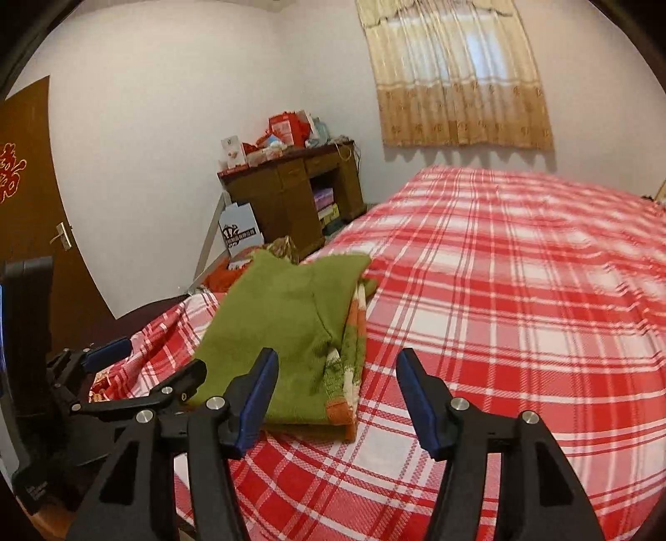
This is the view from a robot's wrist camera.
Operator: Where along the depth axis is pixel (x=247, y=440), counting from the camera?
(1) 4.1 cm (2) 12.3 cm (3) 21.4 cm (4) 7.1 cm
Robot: 4
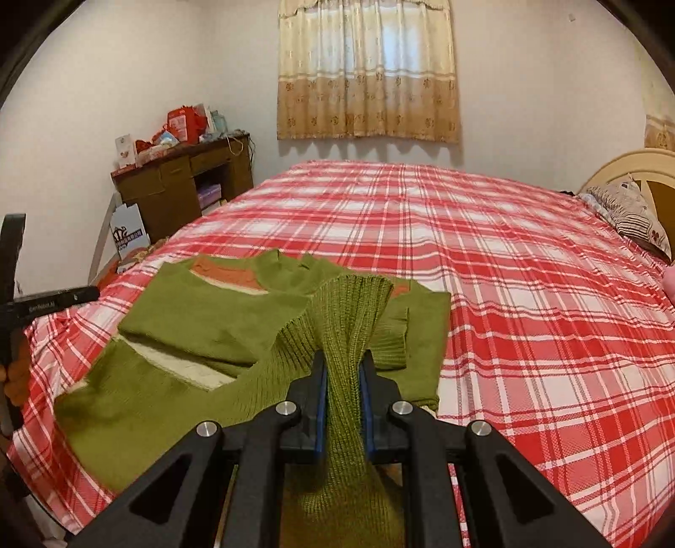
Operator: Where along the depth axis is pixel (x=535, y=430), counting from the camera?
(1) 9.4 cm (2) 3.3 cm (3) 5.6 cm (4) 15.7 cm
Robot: 4
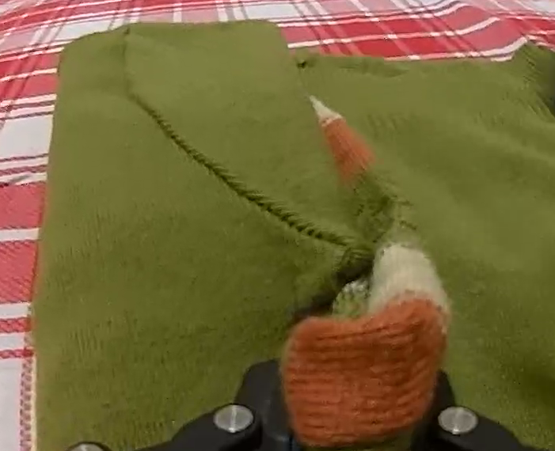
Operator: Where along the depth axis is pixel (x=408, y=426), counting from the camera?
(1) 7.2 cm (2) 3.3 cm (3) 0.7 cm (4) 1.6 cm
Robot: 1
